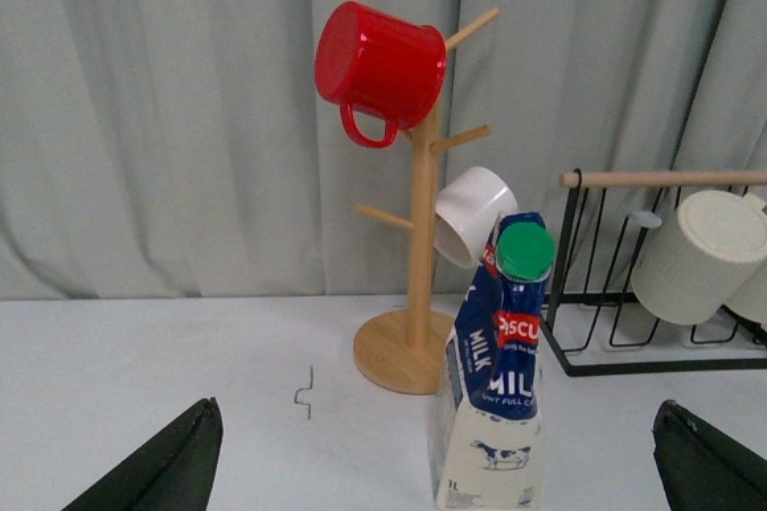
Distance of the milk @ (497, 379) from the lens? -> Approximately 29.5 centimeters.
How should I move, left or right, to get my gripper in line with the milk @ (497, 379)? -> The answer is right.
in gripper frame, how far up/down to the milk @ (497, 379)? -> The gripper should go 12.0 centimeters down.
